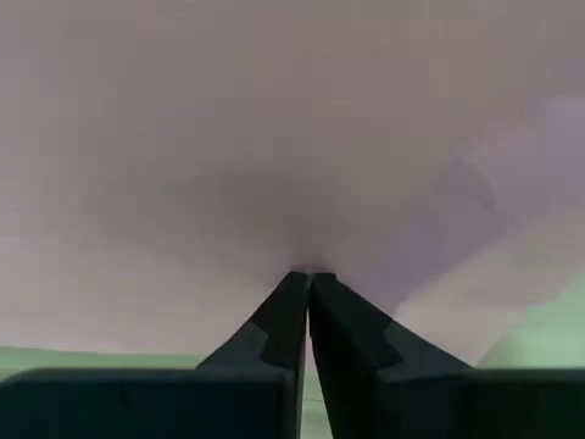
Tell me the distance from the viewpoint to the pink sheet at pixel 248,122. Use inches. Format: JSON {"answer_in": 3.3}
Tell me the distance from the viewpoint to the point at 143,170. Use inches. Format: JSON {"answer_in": 3.6}
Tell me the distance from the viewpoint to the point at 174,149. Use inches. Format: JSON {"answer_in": 3.5}
